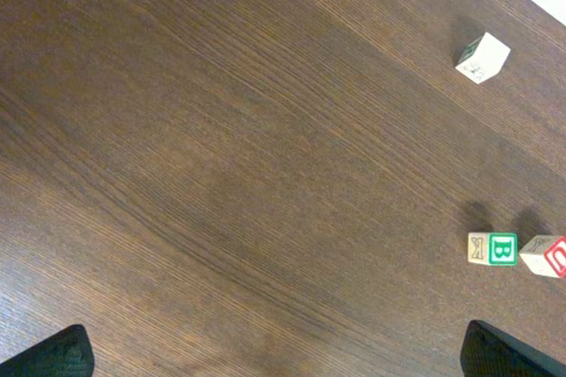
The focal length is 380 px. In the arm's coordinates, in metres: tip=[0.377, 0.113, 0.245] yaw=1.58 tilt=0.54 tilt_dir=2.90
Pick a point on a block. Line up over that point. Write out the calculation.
Block: at (481, 62)
Spot straight below the gripper: (238, 264)
Error right in the picture ≈ 0.228 m
Error up in the picture ≈ 0.194 m
Picture right, in the arm's axes = (cos(yaw), sin(yaw)) = (cos(1.58), sin(1.58)) = (-0.009, 1.000)
Picture up, in the arm's axes = (-sin(yaw), cos(yaw)) = (-1.000, -0.009)
Move = error right × picture right + error up × picture up = 0.228 × (-0.009, 1.000) + 0.194 × (-1.000, -0.009) = (-0.196, 0.226) m
Goal = tip + move = (0.377, 0.113) + (-0.196, 0.226) = (0.181, 0.339) m
Distance to move = √((-0.196)² + 0.226²) = 0.299 m
Lined up to begin with (within 0.02 m)? 0.299 ≥ 0.02, so no
